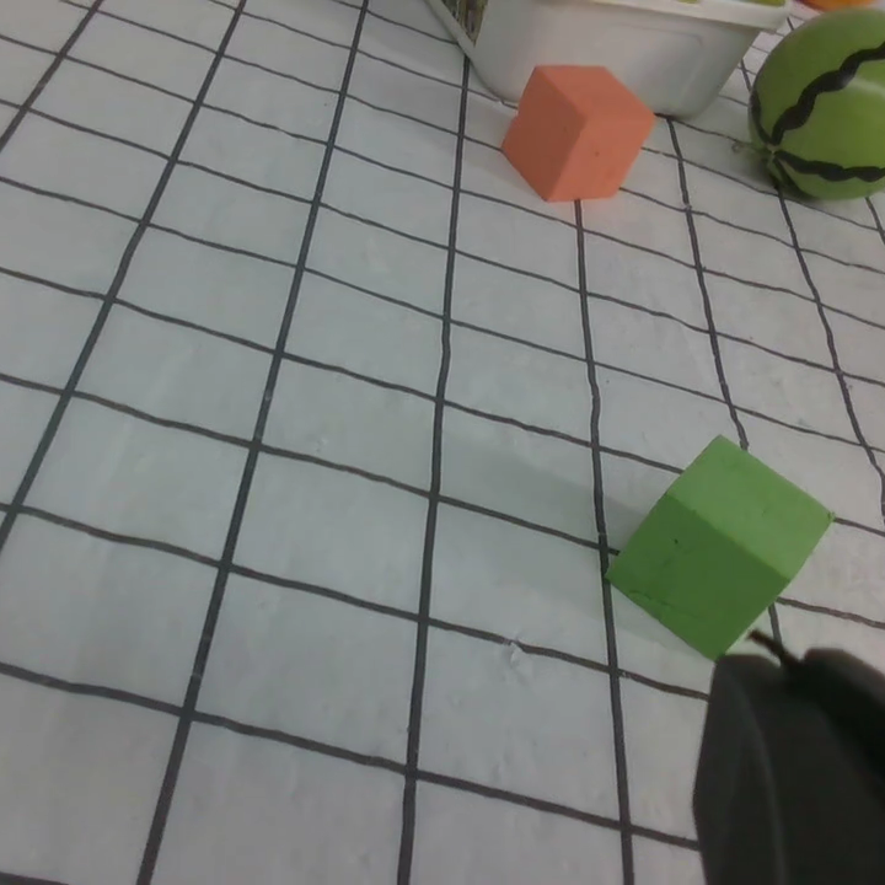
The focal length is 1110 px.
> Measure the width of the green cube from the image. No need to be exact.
3 cm
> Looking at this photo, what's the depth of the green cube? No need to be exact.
27 cm
